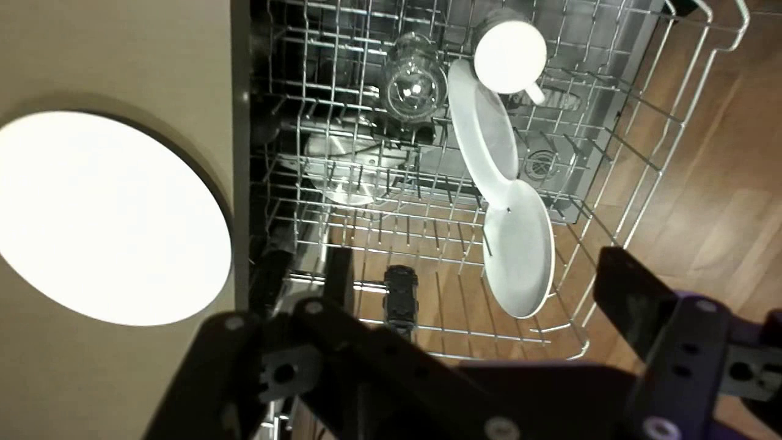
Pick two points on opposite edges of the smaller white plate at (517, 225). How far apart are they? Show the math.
True span ≈ 19.0 cm
Edge pixels: (516, 180), (520, 318)
Span in the image = √((520 − 516)² + (318 − 180)²) = 138 px
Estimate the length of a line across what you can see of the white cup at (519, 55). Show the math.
True span ≈ 8.1 cm
Edge pixels: (473, 53), (546, 57)
Span in the image = √((546 − 473)² + (57 − 53)²) = 73 px
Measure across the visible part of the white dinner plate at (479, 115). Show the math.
True span ≈ 17.6 cm
Edge pixels: (460, 60), (505, 197)
Span in the image = √((505 − 460)² + (197 − 60)²) = 144 px
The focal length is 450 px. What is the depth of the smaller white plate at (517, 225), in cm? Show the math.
Depth = focal length × true span ÷ span in the image = 450 × 19.0 ÷ 138 = 62.0 cm
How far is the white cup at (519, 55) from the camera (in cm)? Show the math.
Depth = focal length × true span ÷ span in the image = 450 × 8.1 ÷ 73 = 49.9 cm
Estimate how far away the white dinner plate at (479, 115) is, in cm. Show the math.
Depth = focal length × true span ÷ span in the image = 450 × 17.6 ÷ 144 = 55.0 cm
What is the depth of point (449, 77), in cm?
51.6
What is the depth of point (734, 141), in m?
1.264
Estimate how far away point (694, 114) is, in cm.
123.5
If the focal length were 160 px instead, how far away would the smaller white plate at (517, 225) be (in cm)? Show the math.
Depth = focal length × true span ÷ span in the image = 160 × 19.0 ÷ 138 = 22.0 cm
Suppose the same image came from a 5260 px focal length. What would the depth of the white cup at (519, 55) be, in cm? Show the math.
Depth = focal length × true span ÷ span in the image = 5260 × 8.1 ÷ 73 = 583.6 cm
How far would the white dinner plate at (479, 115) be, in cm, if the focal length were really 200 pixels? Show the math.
Depth = focal length × true span ÷ span in the image = 200 × 17.6 ÷ 144 = 24.4 cm
